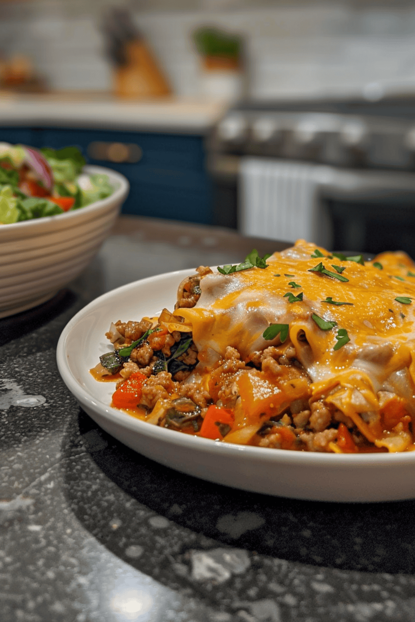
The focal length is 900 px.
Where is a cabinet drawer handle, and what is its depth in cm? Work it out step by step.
Location: (115, 151)
Opposite edges: (86, 149), (142, 154)
Size in the image = sqrt((142 - 86)^2 + (154 - 149)^2) = 56 px
True size: about 12.4 cm
Depth = focal length * true size / size in the image = 900 * 12.4 / 56 = 199.3 cm
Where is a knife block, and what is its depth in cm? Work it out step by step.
Location: (140, 74)
Opposite edges: (128, 42), (149, 98)
Size in the image = sqrt((149 - 128)^2 + (98 - 42)^2) = 60 px
True size: about 15.4 cm
Depth = focal length * true size / size in the image = 900 * 15.4 / 60 = 231.0 cm
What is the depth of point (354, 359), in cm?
81.2
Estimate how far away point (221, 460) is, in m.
0.76
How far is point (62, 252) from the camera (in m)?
0.99
